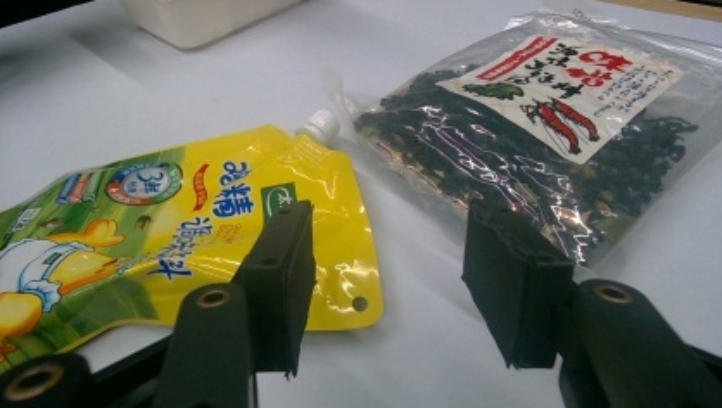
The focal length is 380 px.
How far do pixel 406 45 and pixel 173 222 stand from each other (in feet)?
0.831

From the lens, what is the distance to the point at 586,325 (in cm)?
6.2

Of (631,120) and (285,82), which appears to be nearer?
(631,120)

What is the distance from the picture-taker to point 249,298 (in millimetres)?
72

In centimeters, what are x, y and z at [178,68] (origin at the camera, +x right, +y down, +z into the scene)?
(-16.9, -12.6, 34.5)

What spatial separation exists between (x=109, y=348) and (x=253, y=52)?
0.279 meters

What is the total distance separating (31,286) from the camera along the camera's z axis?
0.522 ft

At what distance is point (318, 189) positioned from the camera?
0.671ft

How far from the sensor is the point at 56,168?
0.261 metres

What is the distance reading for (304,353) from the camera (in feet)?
0.534

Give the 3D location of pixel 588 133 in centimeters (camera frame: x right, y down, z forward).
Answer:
(12.2, -3.8, 20.1)

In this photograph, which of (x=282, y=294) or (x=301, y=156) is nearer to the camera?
(x=282, y=294)

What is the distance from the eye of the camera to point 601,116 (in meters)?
0.206

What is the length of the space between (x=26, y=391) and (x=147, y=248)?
0.138 m

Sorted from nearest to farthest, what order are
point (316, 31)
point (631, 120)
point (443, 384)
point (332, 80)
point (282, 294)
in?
point (282, 294) → point (443, 384) → point (631, 120) → point (332, 80) → point (316, 31)

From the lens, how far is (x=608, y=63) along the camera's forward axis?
0.244 meters

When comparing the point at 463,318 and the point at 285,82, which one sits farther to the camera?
the point at 285,82

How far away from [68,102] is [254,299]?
13.92 inches

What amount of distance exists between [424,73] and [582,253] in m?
0.157

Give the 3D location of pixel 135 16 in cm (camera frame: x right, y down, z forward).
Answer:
(-24.1, -20.0, 39.5)

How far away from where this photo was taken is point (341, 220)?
189 millimetres

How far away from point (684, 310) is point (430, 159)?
13.1 centimetres

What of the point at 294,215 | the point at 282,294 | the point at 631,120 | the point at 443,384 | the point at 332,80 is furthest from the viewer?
the point at 332,80
